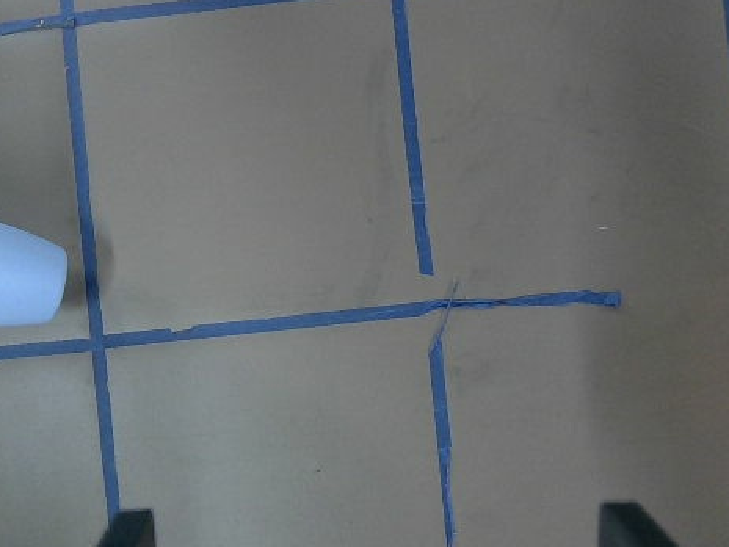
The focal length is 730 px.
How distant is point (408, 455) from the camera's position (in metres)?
0.534

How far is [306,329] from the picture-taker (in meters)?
0.530

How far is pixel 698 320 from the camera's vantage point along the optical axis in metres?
0.540

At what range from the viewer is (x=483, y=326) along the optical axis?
53.5cm

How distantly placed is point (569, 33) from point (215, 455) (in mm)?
401

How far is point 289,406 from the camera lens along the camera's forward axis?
53.0cm

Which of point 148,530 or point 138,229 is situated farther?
point 138,229

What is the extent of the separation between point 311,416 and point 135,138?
241 millimetres

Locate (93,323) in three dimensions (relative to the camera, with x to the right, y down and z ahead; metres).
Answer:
(-0.199, 0.037, 0.524)

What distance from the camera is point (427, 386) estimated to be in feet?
1.751

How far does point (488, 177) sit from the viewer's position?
0.533m

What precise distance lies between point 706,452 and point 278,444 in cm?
30.9

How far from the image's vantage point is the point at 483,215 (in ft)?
1.751

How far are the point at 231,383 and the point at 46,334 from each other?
14.1 cm

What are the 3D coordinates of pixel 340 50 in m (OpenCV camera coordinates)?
(-0.017, -0.162, 0.528)

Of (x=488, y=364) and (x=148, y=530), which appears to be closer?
(x=148, y=530)

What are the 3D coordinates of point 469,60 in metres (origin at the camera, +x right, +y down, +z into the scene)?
(0.076, -0.155, 0.532)

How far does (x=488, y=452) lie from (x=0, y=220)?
39.6 centimetres

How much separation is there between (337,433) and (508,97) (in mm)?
273

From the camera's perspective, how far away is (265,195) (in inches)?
20.77
